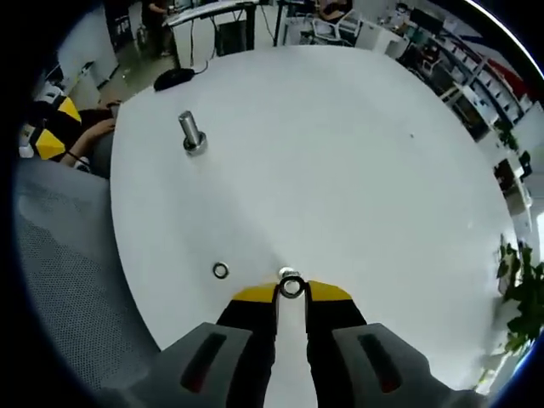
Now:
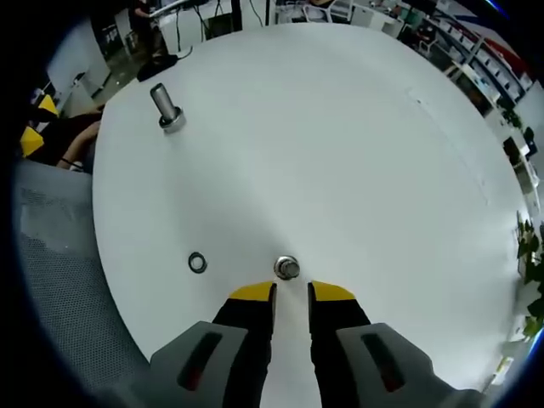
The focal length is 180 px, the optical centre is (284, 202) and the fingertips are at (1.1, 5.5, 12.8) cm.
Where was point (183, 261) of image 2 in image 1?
[207, 269]
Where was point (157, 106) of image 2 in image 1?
[184, 131]
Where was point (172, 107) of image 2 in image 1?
[198, 133]
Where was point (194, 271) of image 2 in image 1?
[217, 277]
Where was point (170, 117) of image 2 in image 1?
[194, 142]
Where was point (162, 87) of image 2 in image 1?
[190, 116]
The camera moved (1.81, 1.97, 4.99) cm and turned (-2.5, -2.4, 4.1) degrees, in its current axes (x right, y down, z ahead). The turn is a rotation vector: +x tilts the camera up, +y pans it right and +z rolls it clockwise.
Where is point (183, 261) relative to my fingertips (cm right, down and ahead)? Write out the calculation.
Match in image 1: (207, 269)
Lens distortion: too large to triangulate
Estimated depth ≈ 14.0 cm
Right of the camera ≈ -9.3 cm
Down from the camera ≈ 5.4 cm
From the fingertips = (right, down, depth) − fingertips = (-9.3, 5.4, 14.0) − (1.1, 5.5, 12.8) = (-10.4, -0.1, 1.2) cm
Is that point where the fingertips would close? no
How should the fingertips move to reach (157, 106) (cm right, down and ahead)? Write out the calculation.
Match in image 1: (184, 131)
Lens distortion: too large to triangulate
Estimated depth ≈ 15.1 cm
Right of the camera ≈ -15.1 cm
Down from the camera ≈ -11.4 cm
From the fingertips = (right, down, depth) − fingertips = (-15.1, -11.4, 15.1) − (1.1, 5.5, 12.8) = (-16.2, -16.9, 2.3) cm
Is that point where the fingertips would close? no
